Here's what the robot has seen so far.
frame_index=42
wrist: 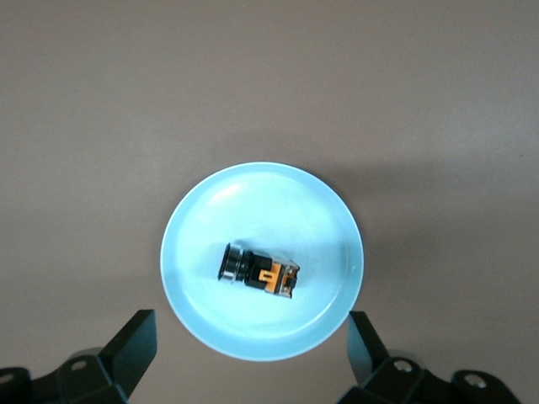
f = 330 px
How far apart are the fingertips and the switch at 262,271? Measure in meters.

0.115 m

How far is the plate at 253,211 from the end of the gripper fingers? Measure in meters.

0.152 m

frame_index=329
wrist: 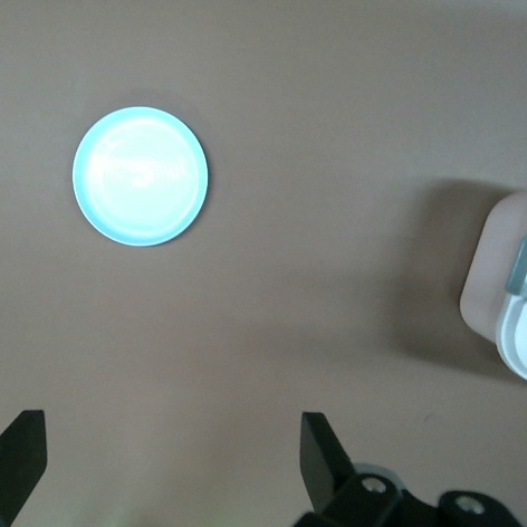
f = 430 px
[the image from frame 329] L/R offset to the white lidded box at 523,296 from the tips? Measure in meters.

right 0.342 m

